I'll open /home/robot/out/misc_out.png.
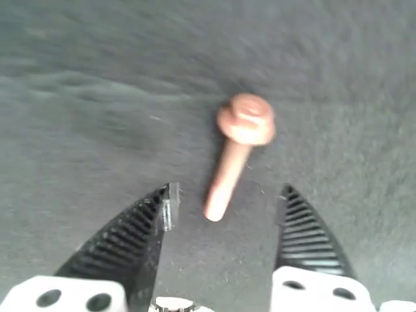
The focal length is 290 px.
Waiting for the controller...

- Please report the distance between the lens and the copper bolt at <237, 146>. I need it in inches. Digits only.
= 4.8
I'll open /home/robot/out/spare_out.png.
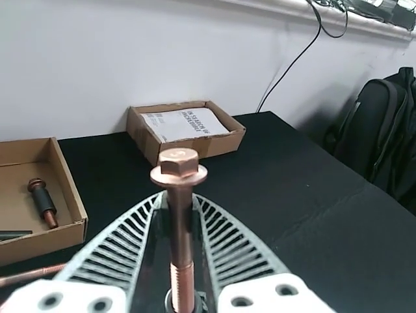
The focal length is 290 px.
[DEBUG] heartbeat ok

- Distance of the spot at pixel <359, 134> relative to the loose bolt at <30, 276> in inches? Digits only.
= 31.5
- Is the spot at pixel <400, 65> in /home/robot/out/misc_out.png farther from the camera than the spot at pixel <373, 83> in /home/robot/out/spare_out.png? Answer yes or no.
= No
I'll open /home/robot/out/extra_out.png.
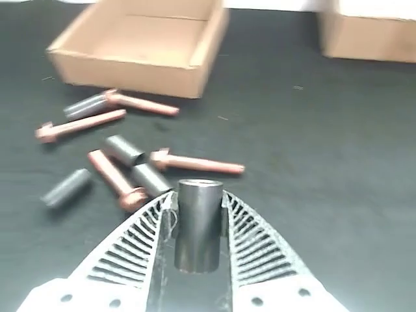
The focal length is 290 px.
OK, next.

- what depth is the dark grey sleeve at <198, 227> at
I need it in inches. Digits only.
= 4.9
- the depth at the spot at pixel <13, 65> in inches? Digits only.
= 13.8
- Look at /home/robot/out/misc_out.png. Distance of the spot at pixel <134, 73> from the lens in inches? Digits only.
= 4.2
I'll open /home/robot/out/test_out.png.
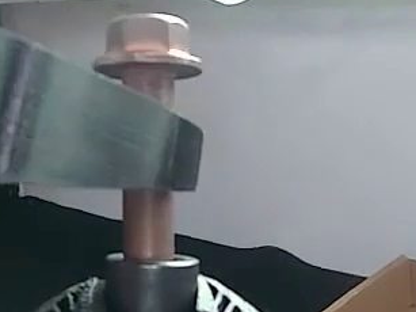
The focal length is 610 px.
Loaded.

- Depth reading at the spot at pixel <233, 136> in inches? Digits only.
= 22.6
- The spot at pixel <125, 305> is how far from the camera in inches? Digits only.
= 4.9
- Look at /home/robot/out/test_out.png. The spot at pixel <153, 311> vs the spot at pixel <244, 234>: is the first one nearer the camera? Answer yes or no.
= Yes
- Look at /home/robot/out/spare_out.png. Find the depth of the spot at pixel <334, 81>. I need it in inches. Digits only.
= 34.6
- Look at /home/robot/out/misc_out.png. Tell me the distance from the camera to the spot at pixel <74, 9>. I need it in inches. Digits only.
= 3.7
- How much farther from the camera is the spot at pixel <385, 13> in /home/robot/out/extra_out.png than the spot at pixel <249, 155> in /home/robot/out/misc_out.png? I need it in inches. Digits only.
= 7.0
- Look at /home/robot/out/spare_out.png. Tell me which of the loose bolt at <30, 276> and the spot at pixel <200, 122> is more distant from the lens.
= spot at pixel <200, 122>
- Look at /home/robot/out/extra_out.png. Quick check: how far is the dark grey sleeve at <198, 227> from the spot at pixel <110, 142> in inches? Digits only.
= 6.4
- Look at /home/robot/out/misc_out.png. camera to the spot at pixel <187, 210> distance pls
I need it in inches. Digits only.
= 6.4
